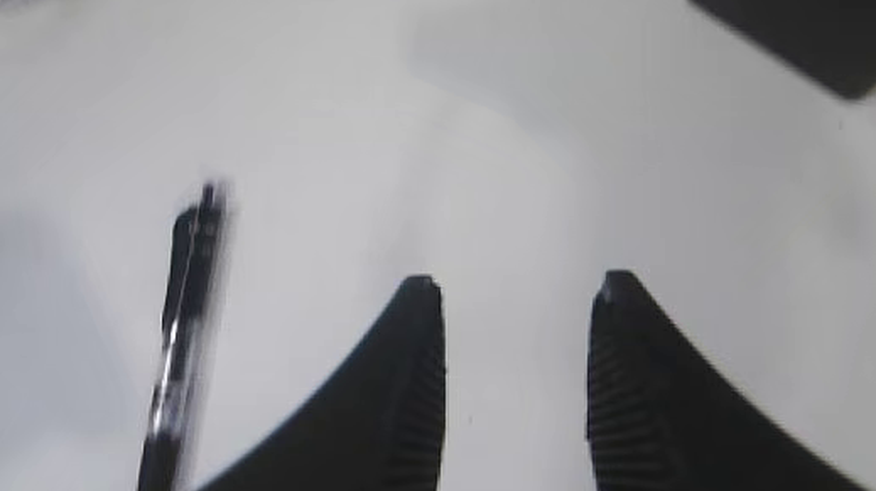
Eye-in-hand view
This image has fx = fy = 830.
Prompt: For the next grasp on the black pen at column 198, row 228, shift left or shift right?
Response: left

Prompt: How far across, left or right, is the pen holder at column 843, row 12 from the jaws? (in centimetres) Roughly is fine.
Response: 10 right

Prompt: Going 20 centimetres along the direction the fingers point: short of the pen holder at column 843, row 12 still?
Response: No.

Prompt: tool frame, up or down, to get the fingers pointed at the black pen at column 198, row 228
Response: down

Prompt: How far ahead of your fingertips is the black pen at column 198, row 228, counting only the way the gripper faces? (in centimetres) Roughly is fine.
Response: 17

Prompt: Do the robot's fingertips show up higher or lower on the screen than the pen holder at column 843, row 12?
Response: Lower.

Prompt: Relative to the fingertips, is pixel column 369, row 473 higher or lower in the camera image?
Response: Lower.

